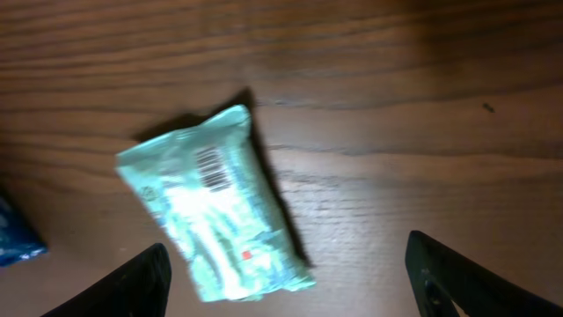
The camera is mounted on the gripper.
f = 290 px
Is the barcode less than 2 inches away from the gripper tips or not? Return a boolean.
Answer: False
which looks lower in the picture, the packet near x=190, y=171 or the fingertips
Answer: The fingertips.
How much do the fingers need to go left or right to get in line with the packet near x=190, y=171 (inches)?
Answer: Left 1.8 inches.
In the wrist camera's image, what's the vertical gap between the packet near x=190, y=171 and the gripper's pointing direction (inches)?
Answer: Up 0.1 inches.
